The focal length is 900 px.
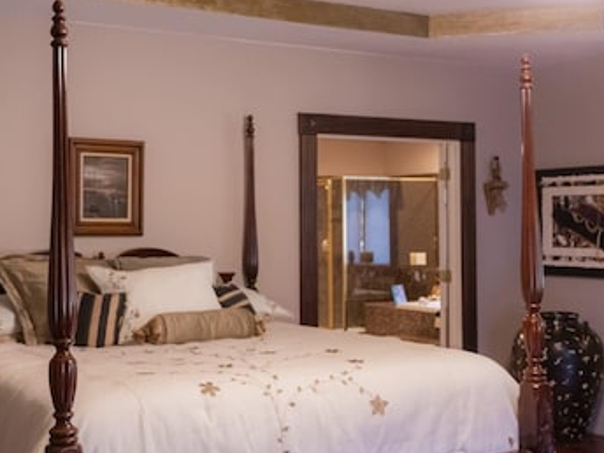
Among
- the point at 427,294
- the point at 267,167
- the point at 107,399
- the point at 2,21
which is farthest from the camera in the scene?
the point at 427,294

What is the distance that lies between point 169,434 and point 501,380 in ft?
4.36

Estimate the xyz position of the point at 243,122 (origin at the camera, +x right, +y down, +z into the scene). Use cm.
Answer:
(-32, -57, 489)

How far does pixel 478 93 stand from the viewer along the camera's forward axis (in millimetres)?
5854

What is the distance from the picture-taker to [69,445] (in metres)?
2.28

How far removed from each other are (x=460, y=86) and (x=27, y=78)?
9.17 ft

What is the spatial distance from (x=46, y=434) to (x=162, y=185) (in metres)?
2.34

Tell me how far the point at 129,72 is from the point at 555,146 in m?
2.80

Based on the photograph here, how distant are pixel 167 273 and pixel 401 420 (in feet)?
4.70

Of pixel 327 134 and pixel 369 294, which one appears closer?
pixel 327 134

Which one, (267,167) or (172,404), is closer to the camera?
(172,404)

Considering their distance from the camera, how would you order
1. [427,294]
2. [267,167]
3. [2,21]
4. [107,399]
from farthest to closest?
[427,294] > [267,167] > [2,21] > [107,399]

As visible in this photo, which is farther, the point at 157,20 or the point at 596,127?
the point at 596,127

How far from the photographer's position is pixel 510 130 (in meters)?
6.02

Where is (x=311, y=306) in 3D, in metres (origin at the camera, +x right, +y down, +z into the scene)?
(0.05, 0.45, 5.13)

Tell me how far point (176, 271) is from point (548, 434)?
1.70 meters

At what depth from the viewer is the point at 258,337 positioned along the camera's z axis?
3868mm

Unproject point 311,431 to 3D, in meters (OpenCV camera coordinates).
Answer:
(0.03, 0.62, 2.76)

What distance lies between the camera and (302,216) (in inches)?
201

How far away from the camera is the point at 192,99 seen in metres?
4.71

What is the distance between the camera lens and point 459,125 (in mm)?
5741

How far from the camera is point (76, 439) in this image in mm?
2305

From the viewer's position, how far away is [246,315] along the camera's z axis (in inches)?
155
